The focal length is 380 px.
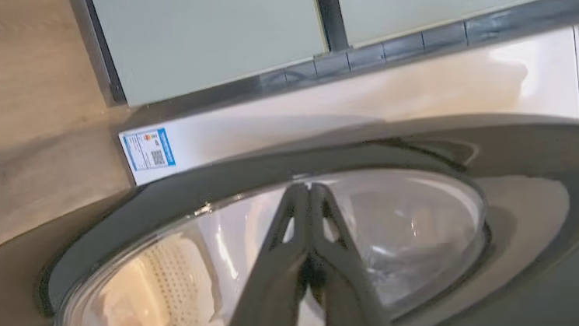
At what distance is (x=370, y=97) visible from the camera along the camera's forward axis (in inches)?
17.59

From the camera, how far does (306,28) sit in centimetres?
45.0

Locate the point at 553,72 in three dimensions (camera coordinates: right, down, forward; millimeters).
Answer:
(256, -87, 346)

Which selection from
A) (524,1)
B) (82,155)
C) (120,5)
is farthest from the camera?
(82,155)

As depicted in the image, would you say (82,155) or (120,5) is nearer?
(120,5)

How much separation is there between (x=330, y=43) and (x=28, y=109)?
1.600ft

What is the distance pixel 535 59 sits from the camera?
35.0 centimetres

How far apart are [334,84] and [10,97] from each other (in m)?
0.494

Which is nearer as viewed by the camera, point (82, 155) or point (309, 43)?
point (309, 43)

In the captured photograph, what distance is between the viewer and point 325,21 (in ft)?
1.437

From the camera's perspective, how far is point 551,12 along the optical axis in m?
0.337

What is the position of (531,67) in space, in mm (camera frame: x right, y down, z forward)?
(238, -93, 354)

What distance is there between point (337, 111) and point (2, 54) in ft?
1.713

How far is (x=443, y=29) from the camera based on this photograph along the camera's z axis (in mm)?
391

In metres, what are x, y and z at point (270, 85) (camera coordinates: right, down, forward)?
(-0.026, -0.107, 0.529)

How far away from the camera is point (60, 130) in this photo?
64.2cm

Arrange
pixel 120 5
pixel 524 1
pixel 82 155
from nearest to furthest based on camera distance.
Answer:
1. pixel 524 1
2. pixel 120 5
3. pixel 82 155

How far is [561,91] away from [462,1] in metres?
0.131

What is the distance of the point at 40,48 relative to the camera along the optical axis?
0.633 metres

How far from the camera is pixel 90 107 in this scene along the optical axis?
0.693 meters

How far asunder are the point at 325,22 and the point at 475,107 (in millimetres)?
194

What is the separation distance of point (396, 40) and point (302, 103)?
14.5 cm
